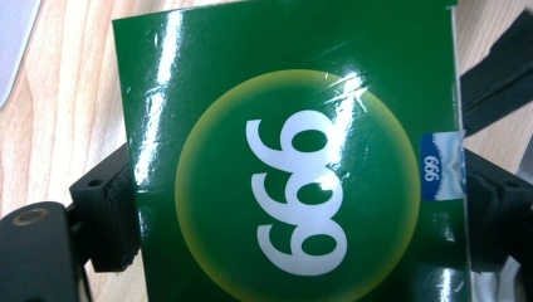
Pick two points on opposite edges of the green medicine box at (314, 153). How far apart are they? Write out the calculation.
Real size ≈ 7.0 cm
Edges: (131, 163), (461, 145)
Size in the image = √((461 − 131)² + (163 − 145)²) = 330 px
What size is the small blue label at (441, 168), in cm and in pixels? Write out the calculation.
Real size ≈ 1.4 cm
Edges: (441, 132), (441, 199)
Size in the image = 199 − 132 = 67 px
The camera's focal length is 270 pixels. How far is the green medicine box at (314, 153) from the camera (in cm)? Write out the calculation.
Distance = focal length × real size / size in the image = 270 × 7.0 / 330 = 5.7 cm
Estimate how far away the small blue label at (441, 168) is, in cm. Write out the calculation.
Distance = focal length × real size / size in the image = 270 × 1.4 / 67 = 5.6 cm
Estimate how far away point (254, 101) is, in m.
0.06
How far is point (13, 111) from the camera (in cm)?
13.6
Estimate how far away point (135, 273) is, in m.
0.14
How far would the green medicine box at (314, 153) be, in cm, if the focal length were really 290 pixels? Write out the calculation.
Distance = focal length × real size / size in the image = 290 × 7.0 / 330 = 6.2 cm
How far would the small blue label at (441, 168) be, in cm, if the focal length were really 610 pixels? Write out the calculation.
Distance = focal length × real size / size in the image = 610 × 1.4 / 67 = 12.7 cm
